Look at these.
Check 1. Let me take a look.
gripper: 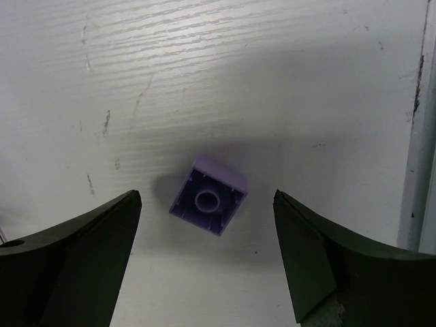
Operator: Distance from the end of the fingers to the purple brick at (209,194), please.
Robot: 5 mm.
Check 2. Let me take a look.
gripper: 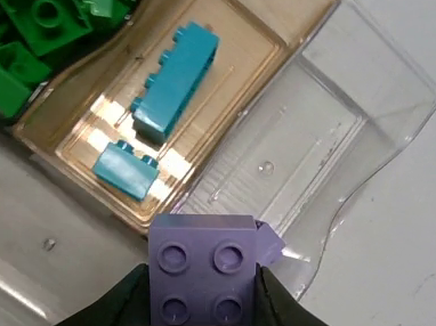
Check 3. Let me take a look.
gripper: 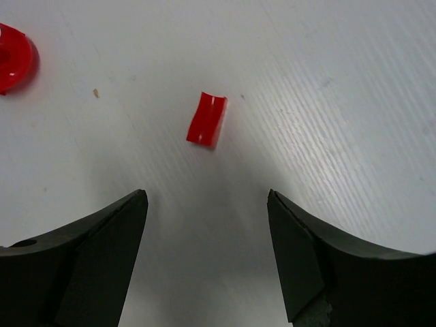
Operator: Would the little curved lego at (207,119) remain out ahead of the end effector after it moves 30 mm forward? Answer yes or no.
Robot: Yes.
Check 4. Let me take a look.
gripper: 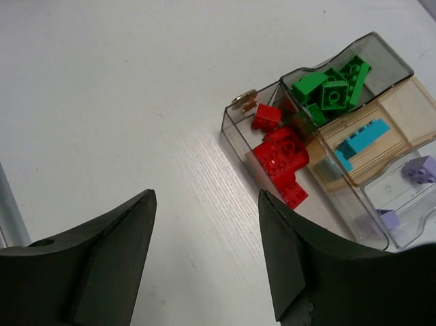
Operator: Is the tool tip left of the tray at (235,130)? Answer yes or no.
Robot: Yes.
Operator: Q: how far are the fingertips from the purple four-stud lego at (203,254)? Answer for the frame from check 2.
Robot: 17 mm.
